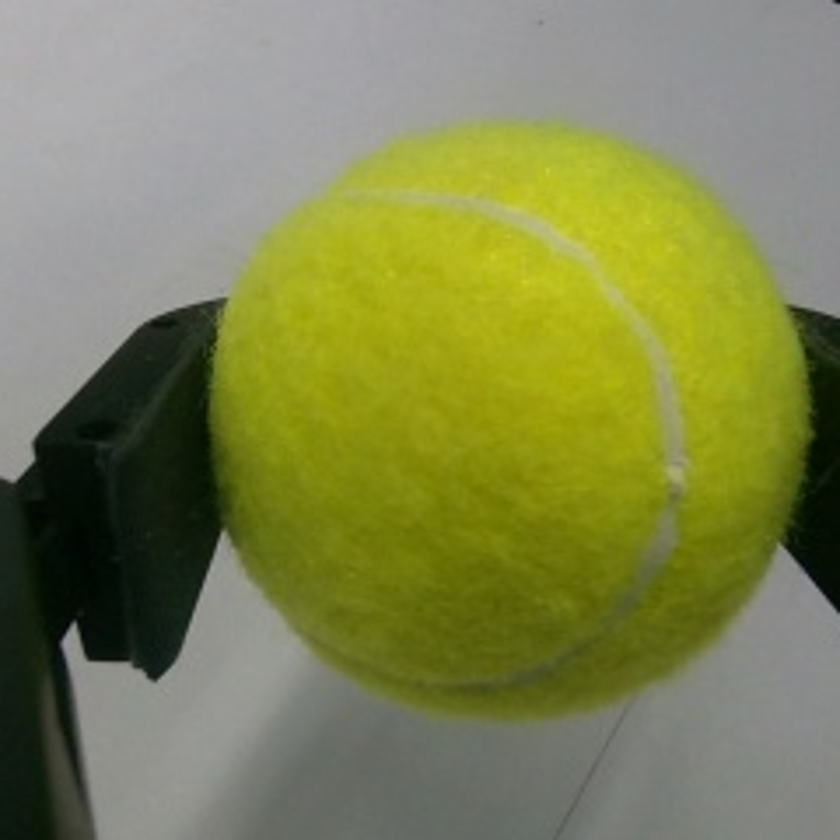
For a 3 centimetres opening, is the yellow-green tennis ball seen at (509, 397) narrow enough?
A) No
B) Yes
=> A)
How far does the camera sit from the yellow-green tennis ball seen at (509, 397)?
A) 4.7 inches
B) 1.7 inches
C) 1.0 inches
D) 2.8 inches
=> D)
